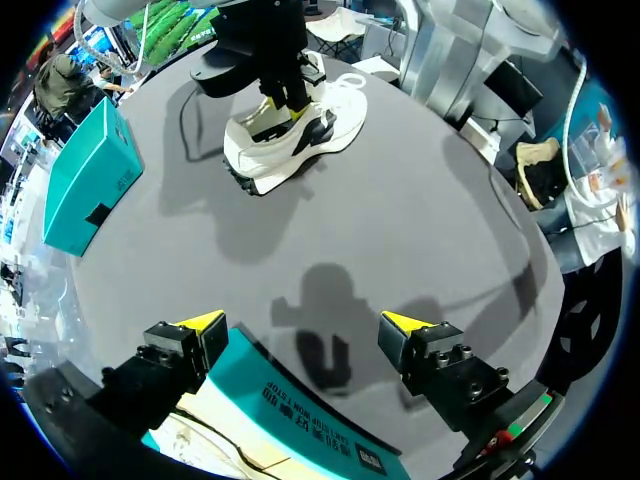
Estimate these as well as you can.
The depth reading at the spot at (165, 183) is 336 millimeters.
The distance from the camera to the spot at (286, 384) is 227 millimeters.
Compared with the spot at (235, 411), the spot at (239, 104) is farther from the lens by 278 millimeters.
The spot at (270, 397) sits 171 millimeters from the camera.
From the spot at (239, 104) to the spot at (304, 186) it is 284 millimeters.
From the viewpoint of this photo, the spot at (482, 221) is 315 millimeters away.
